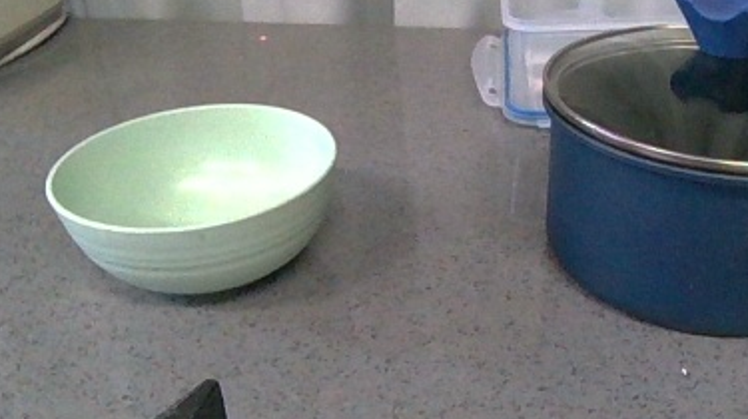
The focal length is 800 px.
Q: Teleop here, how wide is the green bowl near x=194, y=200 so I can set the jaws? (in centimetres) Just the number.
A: 12.5
